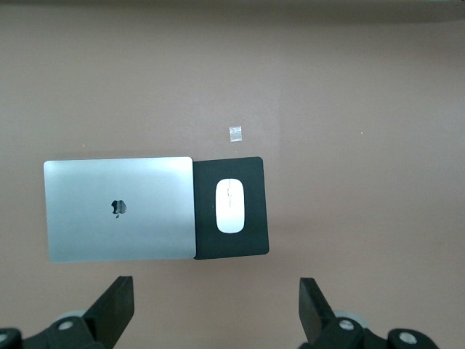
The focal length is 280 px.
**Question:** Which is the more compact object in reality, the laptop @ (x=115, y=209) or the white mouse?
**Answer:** The white mouse

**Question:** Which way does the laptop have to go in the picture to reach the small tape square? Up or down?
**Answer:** Up

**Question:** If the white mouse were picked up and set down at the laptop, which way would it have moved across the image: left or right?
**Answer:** Left

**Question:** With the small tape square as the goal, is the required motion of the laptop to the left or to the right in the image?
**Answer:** Right

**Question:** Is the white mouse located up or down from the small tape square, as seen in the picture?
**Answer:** Down

